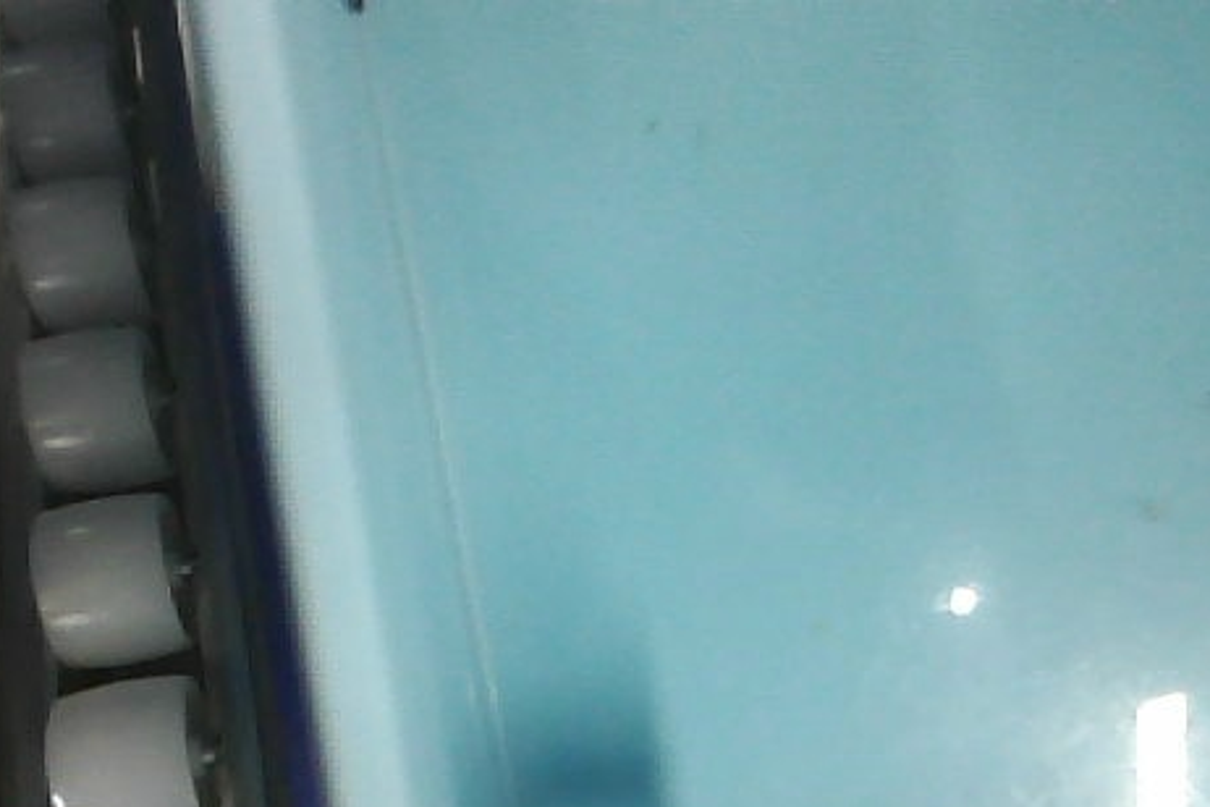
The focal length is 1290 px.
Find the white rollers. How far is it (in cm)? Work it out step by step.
Position in the image: (111, 577)
Endpoints: (94, 502), (119, 665)
Span in pixels = √((119 - 94)² + (665 - 502)²) = 165 px
Actual span ≈ 3.3 cm
Distance = focal length · actual span / span in pixels = 1290 · 3.3 / 165 = 25.8 cm
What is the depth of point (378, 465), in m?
0.190
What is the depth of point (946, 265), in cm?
20.1
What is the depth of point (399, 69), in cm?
21.9
